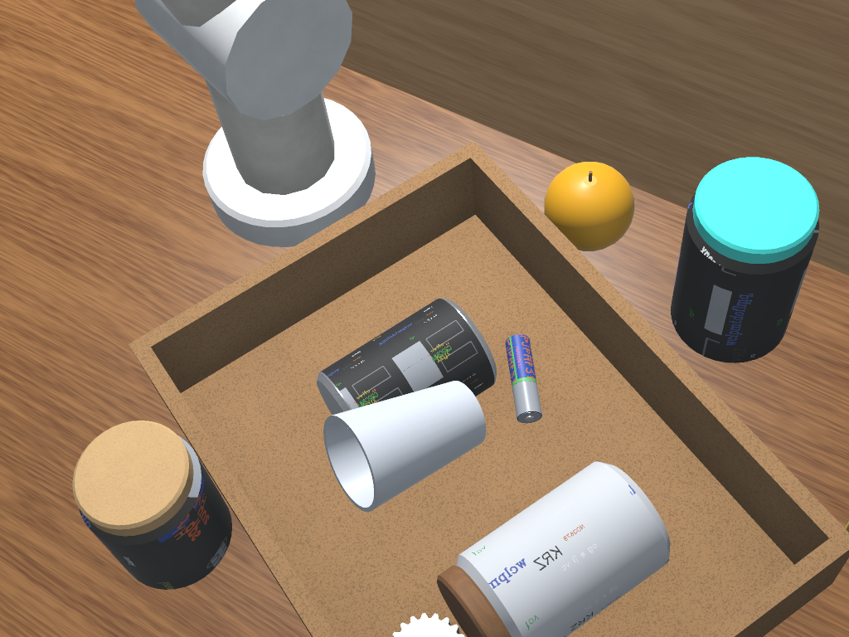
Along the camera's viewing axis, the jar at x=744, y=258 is 74 cm out.
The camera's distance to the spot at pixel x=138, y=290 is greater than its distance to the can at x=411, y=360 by 15 cm.
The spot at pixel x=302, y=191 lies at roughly 92 cm from the camera.
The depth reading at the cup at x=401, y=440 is 72 cm.
